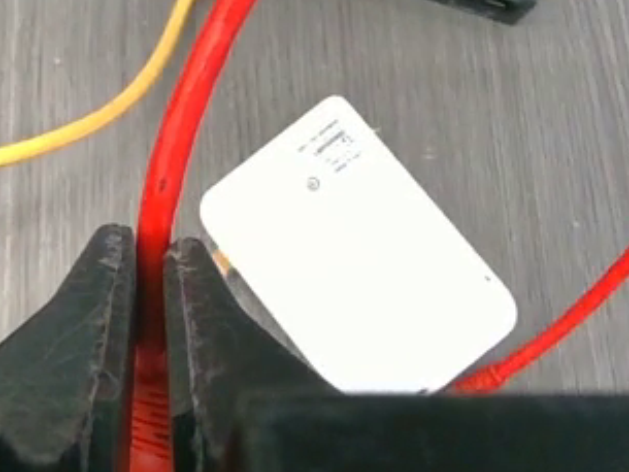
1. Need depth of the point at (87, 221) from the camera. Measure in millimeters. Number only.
335
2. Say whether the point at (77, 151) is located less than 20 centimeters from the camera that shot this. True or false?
false
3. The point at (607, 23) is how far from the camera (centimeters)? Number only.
38.6
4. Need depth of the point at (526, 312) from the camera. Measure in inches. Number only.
14.1
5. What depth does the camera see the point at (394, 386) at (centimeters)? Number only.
31.7
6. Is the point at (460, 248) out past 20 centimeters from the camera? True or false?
true
